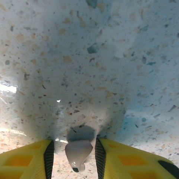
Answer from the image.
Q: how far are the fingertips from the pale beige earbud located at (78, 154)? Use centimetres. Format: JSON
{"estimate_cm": 1.1}
